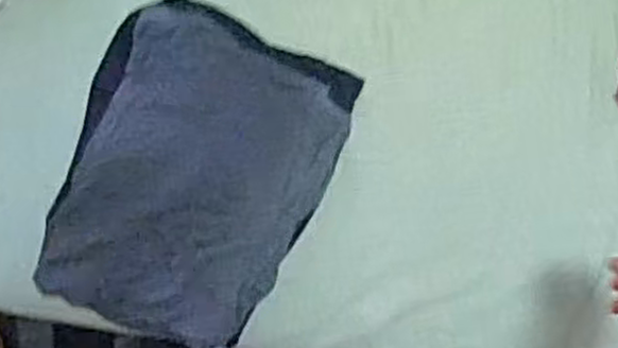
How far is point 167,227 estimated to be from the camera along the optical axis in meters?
0.895

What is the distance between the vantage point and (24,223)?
1027mm

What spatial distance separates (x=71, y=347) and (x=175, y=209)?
362 mm

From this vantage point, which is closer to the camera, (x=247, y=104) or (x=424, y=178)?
(x=247, y=104)

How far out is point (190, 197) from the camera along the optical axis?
890 millimetres

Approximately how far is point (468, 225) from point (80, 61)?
1.697 ft

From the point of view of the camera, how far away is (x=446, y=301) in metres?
0.961

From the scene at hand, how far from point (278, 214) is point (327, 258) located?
89 millimetres

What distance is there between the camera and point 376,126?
37.81 inches

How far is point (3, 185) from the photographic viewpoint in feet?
3.330

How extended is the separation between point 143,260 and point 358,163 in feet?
0.897

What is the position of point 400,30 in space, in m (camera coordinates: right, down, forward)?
(0.111, -0.173, 0.967)

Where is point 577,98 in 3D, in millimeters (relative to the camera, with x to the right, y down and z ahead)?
(323, -92, 971)

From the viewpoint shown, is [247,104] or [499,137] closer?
[247,104]

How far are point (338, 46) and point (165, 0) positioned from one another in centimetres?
21.1

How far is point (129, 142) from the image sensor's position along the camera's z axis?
2.912 ft

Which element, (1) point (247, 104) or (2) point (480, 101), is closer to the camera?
(1) point (247, 104)

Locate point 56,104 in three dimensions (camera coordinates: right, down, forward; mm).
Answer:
(-316, -87, 1003)

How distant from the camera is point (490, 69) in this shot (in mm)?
971

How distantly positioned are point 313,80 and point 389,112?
0.113 metres

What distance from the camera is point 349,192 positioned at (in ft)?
3.137
